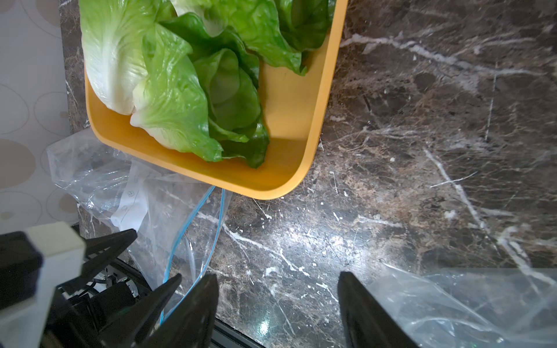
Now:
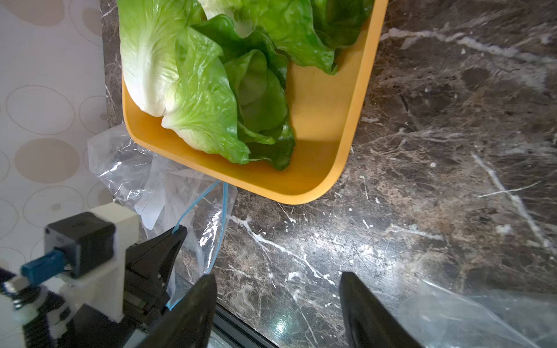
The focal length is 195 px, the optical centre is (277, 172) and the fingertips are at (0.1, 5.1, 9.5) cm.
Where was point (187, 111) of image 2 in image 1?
[157, 109]
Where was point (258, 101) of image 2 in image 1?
[231, 100]
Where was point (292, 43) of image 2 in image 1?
[262, 44]
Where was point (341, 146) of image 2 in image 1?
[308, 143]
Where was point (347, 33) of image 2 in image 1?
[314, 37]
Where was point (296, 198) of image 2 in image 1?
[269, 193]
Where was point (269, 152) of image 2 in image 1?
[243, 150]
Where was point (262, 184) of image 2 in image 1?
[237, 181]
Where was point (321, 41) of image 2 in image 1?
[287, 43]
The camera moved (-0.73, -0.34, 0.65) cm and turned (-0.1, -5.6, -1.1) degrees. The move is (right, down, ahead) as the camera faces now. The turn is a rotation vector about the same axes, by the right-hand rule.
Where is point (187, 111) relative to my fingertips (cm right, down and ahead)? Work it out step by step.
In image 1: (157, 109)
Lens distortion: small
With the camera's turn undone = (157, 109) rotated by (0.1, 5.6, 1.1) degrees = (183, 110)
Parallax in x = 183 - 187 = -4 px, too small to triangulate
Depth by eye ~ 19.3 cm
Right of the camera ~ -8.9 cm
Down from the camera ~ -5.6 cm
From the fingertips = (right, down, depth) - fingertips = (-8.9, -5.6, 19.3) - (0.1, 5.1, 9.5) = (-9.0, -10.7, 9.8) cm
Would the fingertips close on that exact spot? no
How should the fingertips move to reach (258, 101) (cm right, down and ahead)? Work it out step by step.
In image 1: (231, 100)
Lens distortion: small
With the camera's turn undone = (231, 100) rotated by (0.1, 5.6, 1.1) degrees = (252, 100)
Parallax in x = 252 - 258 = -6 px, too small to triangulate
Depth by eye ~ 19.2 cm
Right of the camera ~ -1.8 cm
Down from the camera ~ -6.5 cm
From the fingertips = (right, down, depth) - fingertips = (-1.8, -6.5, 19.2) - (0.1, 5.1, 9.5) = (-1.9, -11.6, 9.7) cm
Would the fingertips close on that exact spot? no
